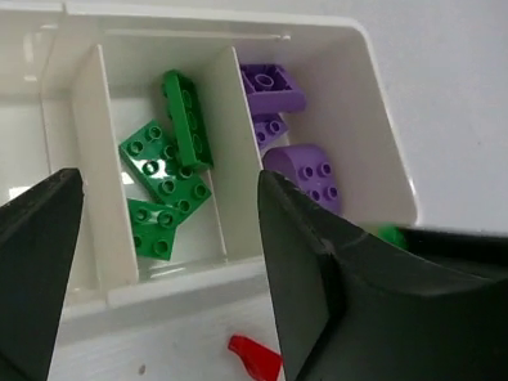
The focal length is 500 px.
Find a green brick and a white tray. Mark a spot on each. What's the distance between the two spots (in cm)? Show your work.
Green brick: at (185, 115), depth: about 32.9 cm
White tray: at (34, 89), depth: about 31.0 cm
Gap across the image: about 9.5 cm
Depth gap = 32.9 - 31.0 = 1.9 cm
Straight-line distance = sqrt(gap across the image^2 + depth gap^2) = sqrt(9.5^2 + 1.9^2) = 9.7 cm
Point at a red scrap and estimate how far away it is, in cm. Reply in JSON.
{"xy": [263, 363], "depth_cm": 31.4}
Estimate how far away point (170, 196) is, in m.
0.32
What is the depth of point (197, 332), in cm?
31.7
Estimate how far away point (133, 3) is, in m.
0.38
